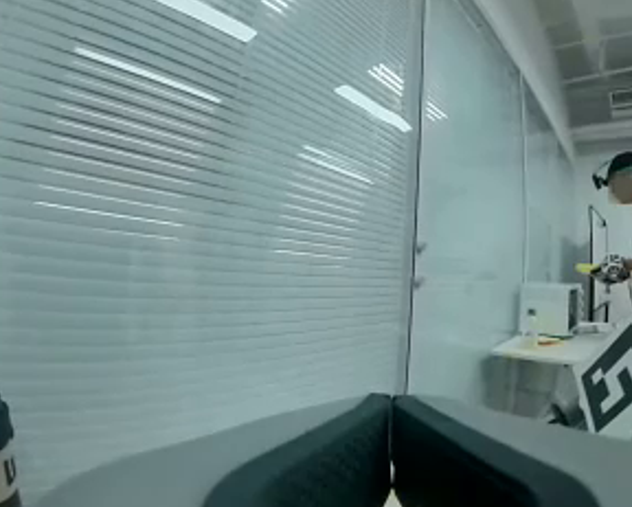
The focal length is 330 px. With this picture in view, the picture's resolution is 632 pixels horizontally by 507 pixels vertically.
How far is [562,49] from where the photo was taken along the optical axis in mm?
2370

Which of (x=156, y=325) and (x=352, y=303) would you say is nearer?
(x=156, y=325)

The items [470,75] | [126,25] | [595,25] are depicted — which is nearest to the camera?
[126,25]

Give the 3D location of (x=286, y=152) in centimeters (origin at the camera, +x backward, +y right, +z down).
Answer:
(-63.5, -6.1, -19.5)

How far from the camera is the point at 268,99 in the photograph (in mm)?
602

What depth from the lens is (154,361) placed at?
1.571 feet

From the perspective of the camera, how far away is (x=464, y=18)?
1153 mm

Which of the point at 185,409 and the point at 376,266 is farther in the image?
the point at 376,266

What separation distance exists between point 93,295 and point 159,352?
0.408 feet

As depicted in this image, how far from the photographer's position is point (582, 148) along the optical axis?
313.9 cm

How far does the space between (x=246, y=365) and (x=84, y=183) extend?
379 mm

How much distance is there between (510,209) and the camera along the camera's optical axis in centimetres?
145.4

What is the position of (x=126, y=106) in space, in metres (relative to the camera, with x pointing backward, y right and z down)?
(-0.446, -0.284, -0.208)

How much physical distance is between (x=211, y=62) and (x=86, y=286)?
1.315ft

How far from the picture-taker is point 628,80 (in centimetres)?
232.3

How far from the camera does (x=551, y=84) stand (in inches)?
91.03

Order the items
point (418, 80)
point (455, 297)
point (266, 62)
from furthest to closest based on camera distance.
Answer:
point (455, 297) > point (418, 80) > point (266, 62)

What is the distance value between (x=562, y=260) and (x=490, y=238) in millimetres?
1910

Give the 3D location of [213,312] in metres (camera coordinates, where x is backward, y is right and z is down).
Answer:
(-0.543, -0.167, 0.096)

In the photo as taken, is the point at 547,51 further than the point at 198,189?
Yes

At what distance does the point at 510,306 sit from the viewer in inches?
57.09

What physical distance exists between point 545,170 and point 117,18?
8.386 feet

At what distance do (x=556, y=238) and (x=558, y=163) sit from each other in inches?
28.67
